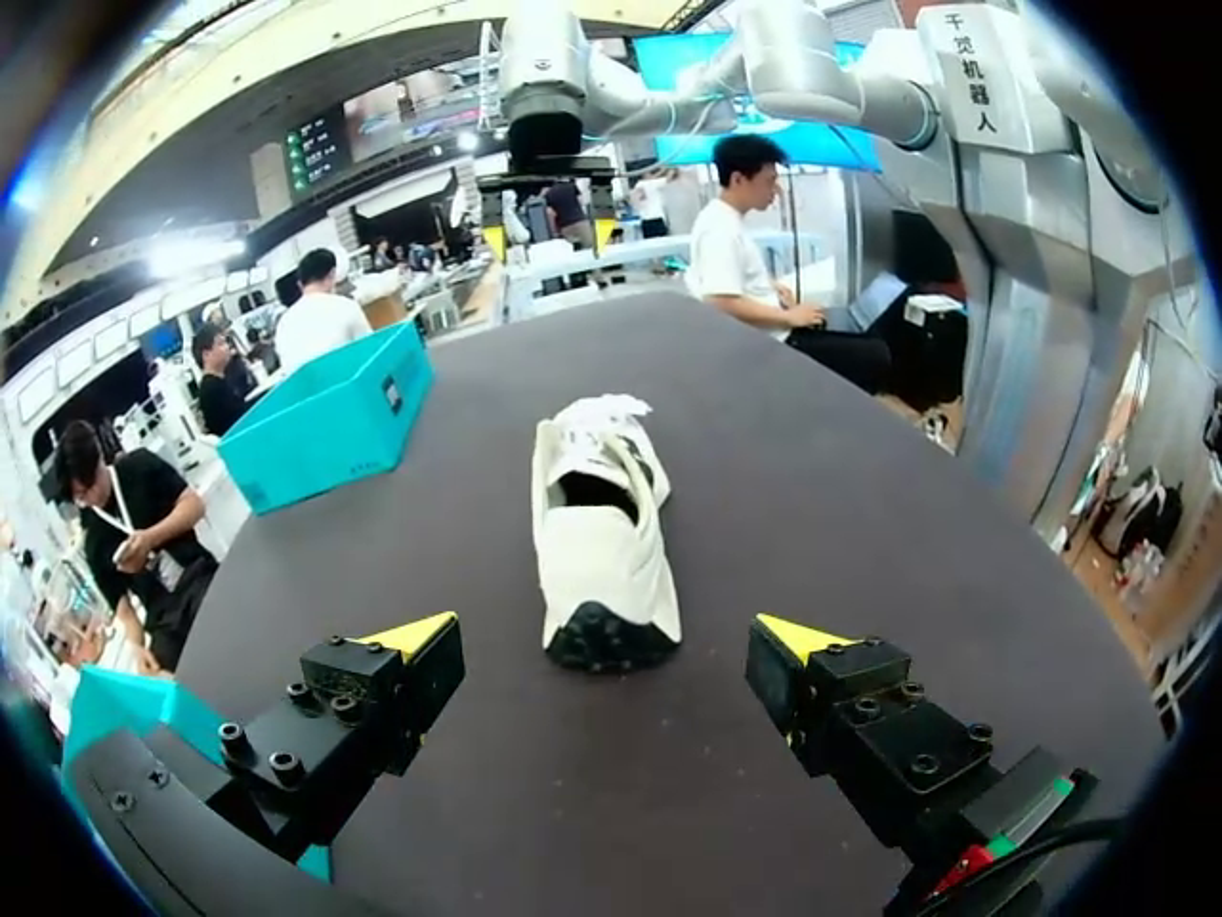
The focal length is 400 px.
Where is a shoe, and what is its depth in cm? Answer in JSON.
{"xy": [600, 616], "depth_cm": 20.6}
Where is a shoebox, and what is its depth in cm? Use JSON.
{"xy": [333, 428], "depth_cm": 44.3}
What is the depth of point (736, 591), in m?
0.275
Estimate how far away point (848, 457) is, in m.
0.369
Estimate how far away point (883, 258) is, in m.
1.361
